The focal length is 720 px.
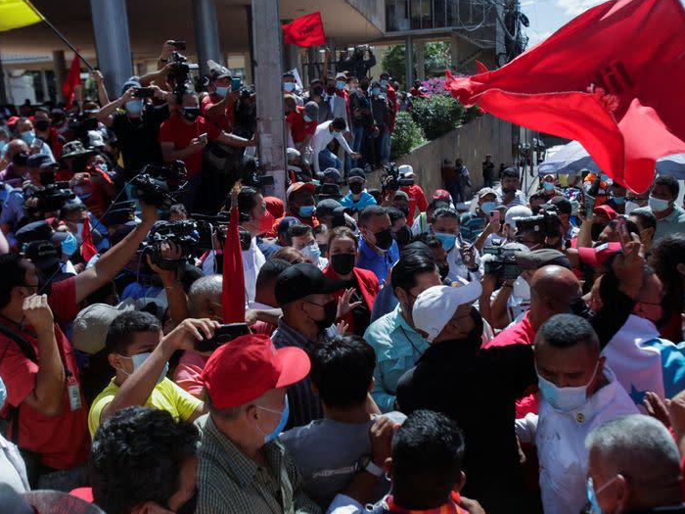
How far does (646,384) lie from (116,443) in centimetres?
240

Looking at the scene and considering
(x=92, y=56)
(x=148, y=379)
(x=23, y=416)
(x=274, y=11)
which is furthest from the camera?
(x=92, y=56)

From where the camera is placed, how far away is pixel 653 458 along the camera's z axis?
2.14 meters

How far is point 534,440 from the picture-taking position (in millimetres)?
3188

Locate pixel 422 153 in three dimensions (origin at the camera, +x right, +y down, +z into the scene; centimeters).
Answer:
(225, -293, 2035)

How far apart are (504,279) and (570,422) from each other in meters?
1.54

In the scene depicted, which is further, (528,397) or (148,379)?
(528,397)

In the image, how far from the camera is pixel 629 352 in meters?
3.40

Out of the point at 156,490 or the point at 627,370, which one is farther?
the point at 627,370

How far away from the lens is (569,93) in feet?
14.0

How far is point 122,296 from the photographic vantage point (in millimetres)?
4762

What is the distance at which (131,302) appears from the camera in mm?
4241

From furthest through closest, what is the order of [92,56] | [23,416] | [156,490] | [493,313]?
[92,56] > [493,313] > [23,416] > [156,490]

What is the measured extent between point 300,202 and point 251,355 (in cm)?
507

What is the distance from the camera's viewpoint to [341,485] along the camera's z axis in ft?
9.17

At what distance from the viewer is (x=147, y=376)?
109 inches

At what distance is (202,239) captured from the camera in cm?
519

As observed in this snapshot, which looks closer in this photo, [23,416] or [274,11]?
[23,416]

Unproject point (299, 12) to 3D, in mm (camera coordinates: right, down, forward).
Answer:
(-1358, -7800, 22934)

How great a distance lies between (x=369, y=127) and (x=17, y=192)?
928 centimetres

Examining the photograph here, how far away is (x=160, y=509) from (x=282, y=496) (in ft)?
1.83

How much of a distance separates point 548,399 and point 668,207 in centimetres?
485

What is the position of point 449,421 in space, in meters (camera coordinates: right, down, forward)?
(0.36, 0.55, 2.41)
